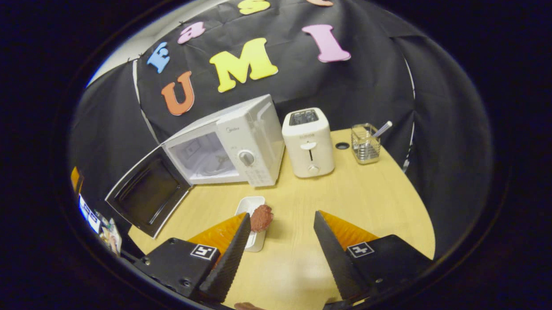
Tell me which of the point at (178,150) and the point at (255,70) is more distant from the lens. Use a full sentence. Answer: From the camera's viewpoint, the farther of the point at (178,150) and the point at (255,70) is the point at (255,70).
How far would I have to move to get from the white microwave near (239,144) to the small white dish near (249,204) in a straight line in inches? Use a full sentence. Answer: Taking depth into account, the white microwave near (239,144) and the small white dish near (249,204) are 7.0 inches apart.
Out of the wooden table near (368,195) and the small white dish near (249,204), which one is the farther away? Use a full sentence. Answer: Of the pair the wooden table near (368,195) and the small white dish near (249,204), the one farther out is the small white dish.
